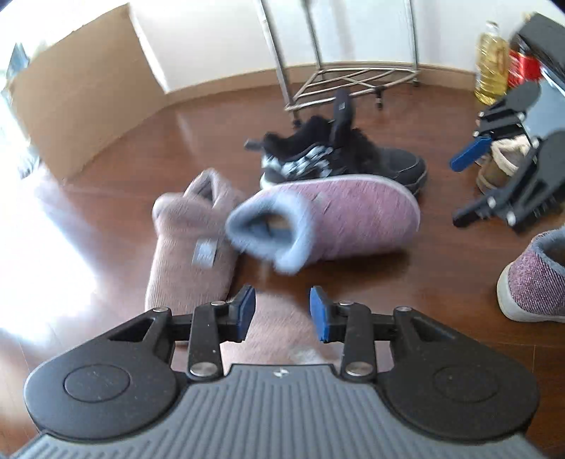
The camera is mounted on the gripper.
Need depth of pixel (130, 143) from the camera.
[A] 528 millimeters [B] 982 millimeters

[B] 982 millimeters

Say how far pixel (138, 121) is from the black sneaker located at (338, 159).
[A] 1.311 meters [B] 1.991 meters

[A] 1.311 meters

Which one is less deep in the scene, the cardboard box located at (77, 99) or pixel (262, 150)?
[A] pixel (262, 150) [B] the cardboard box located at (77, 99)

[A] pixel (262, 150)

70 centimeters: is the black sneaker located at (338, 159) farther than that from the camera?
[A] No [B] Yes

[A] No

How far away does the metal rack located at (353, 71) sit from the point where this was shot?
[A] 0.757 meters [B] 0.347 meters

[A] 0.757 meters

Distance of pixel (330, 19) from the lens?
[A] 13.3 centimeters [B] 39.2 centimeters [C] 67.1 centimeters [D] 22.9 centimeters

[C] 67.1 centimeters

